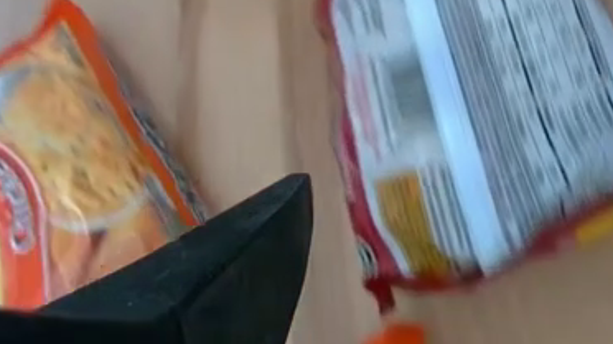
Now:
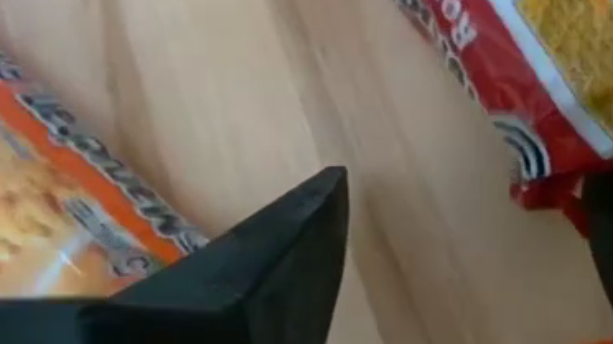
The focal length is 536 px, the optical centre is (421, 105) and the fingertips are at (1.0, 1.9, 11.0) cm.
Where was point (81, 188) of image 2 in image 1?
[151, 168]
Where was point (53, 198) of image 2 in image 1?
[136, 170]
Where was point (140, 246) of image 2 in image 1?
[174, 207]
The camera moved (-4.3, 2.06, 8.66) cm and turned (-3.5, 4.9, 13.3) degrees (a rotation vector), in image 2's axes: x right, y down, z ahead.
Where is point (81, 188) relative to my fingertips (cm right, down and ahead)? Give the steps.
Match in image 1: (151, 168)
Lens distortion: small
With the camera's turn undone = (151, 168) rotated by (3.5, -4.9, -13.3) degrees = (113, 205)
Shift in x = 113 - 81 = 32 px
Pixels from centre = 113 - 421 = -308 px
Depth = (focal length * move right - pixels from centre * move ahead) / shift = (536 * (-4.3) - (-308) * 8.66) / 32 = (-2304.8 - (-2667.28)) / 32 = 362.48 / 32 = 11.3 cm
Right of the camera = (x - centre x) * depth / focal length = (81 - 421) * 11.3 / 536 = -7.2 cm
Down from the camera = (y - centre y) * depth / focal length = (188 - 105) * 11.3 / 536 = 1.7 cm
From the fingertips = (right, down, depth) - fingertips = (-7.2, 1.7, 11.3) - (1.0, 1.9, 11.0) = (-8.2, -0.2, 0.3) cm
Would the fingertips close on that exact spot? no
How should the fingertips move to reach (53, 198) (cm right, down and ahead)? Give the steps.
Match in image 1: (136, 170)
Lens distortion: small
With the camera's turn undone = (136, 170) rotated by (3.5, -4.9, -13.3) degrees = (98, 211)
Shift in x = 98 - 53 = 45 px
Pixels from centre = 98 - 421 = -323 px
Depth = (focal length * move right - pixels from centre * move ahead) / shift = (536 * (-4.3) - (-323) * 8.66) / 45 = (-2304.8 - (-2797.18)) / 45 = 492.38 / 45 = 10.9 cm
Right of the camera = (x - centre x) * depth / focal length = (53 - 421) * 10.9 / 536 = -7.5 cm
Down from the camera = (y - centre y) * depth / focal length = (198 - 105) * 10.9 / 536 = 1.9 cm
From the fingertips = (right, down, depth) - fingertips = (-7.5, 1.9, 10.9) - (1.0, 1.9, 11.0) = (-8.5, 0.0, -0.1) cm
Would the fingertips close on that exact spot? no
